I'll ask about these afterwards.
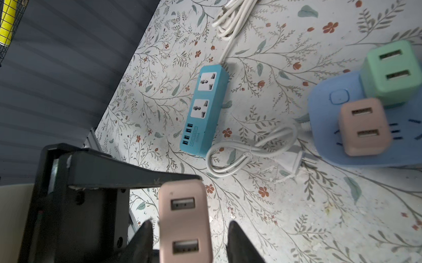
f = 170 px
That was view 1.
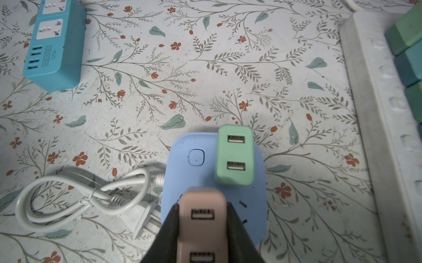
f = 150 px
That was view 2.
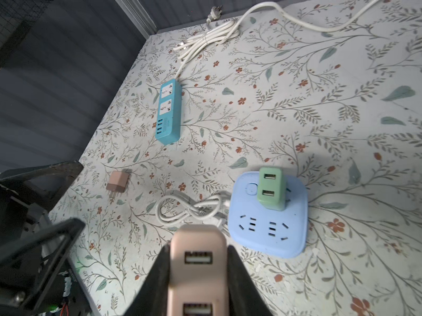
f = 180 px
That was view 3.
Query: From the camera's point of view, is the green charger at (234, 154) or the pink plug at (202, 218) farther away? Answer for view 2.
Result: the green charger
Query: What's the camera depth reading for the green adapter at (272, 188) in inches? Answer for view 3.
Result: about 8.0 inches
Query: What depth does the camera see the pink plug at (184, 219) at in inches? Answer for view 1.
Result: about 3.3 inches
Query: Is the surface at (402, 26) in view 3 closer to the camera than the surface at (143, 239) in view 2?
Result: no
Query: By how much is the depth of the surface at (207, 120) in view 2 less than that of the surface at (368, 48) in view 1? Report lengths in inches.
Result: 1.6 inches
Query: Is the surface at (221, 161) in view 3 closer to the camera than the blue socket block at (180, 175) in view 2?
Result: no
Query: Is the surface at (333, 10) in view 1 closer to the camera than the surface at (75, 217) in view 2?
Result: no
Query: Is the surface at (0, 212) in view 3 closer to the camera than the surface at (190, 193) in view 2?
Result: no
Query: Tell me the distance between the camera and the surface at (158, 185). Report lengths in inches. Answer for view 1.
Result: about 4.1 inches
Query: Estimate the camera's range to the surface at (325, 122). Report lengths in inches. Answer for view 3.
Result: about 10.9 inches
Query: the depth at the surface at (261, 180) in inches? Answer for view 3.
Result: about 8.3 inches
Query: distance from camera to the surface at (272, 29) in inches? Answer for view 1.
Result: about 12.2 inches
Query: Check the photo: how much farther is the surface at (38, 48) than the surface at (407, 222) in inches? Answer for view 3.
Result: about 10.1 inches
